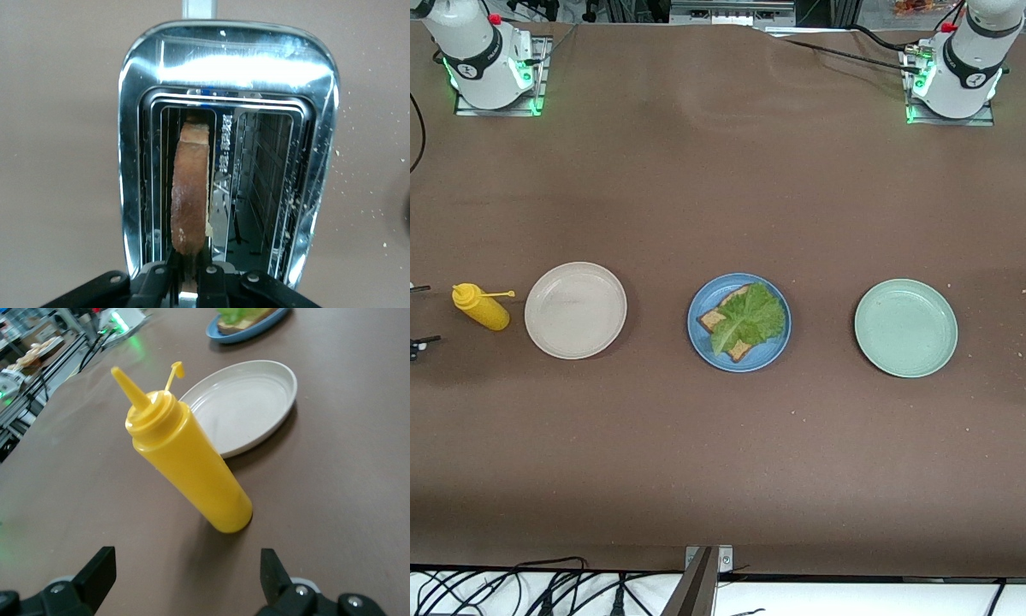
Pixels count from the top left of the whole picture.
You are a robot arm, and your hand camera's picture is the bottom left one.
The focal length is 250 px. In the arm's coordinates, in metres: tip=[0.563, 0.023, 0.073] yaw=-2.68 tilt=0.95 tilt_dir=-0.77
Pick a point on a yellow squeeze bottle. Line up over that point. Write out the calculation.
Yellow squeeze bottle: at (186, 465)
Where the gripper would land: (232, 587)
Offset right in the image ≈ 0.015 m, ignoring height (the point only appears left of the landing spot because of the viewpoint)
Offset up in the image ≈ 0.044 m
Image right, in the arm's axes = (cos(yaw), sin(yaw)) = (cos(-2.68), sin(-2.68)) = (-0.895, -0.445)
Image up, in the arm's axes = (-sin(yaw), cos(yaw)) = (0.445, -0.895)
Move = offset right * image right + offset up * image up = 0.015 * (-0.895, -0.445) + 0.044 * (0.445, -0.895) = (0.006, -0.046) m
Target = tip + move = (0.563, 0.023) + (0.006, -0.046) = (0.569, -0.023) m
Distance to move = sqrt(0.006^2 + (-0.046)^2) = 0.046 m
Lined up already (within 0.02 m)? 0.046 >= 0.02, so no
